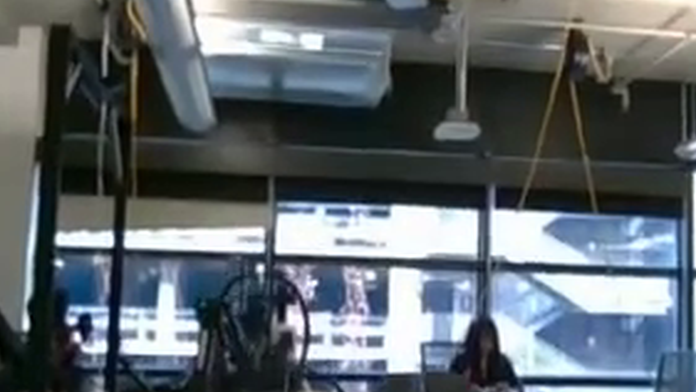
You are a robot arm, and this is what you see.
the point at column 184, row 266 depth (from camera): 484.6 centimeters
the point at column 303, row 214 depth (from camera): 500.4 centimeters
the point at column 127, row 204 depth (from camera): 492.6 centimeters
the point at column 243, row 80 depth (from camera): 506.0 centimeters
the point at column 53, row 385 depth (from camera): 243.6 centimeters
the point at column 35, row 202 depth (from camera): 444.5 centimeters
